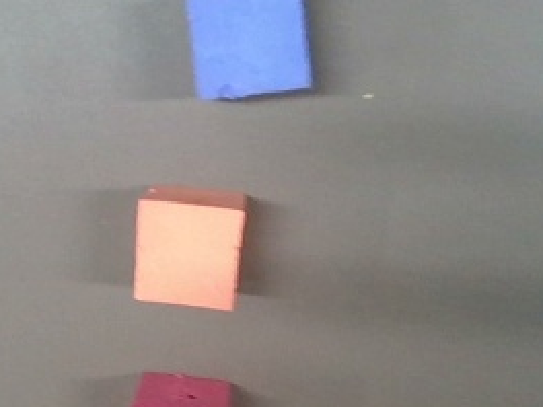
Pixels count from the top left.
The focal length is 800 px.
Judge whether the point at (202, 210) lies more than 80 cm away from the camera. Reply YES or NO.
NO.
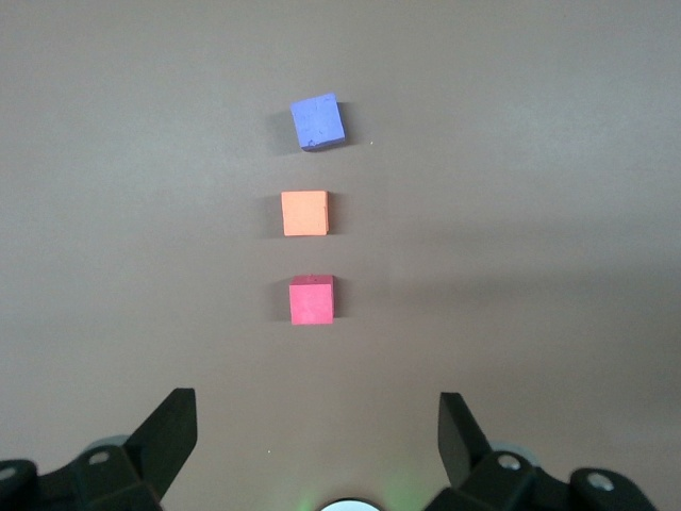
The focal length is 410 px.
Judge whether the point at (508, 208) lies more than 40 cm away from the camera. Reply YES or NO.
YES.
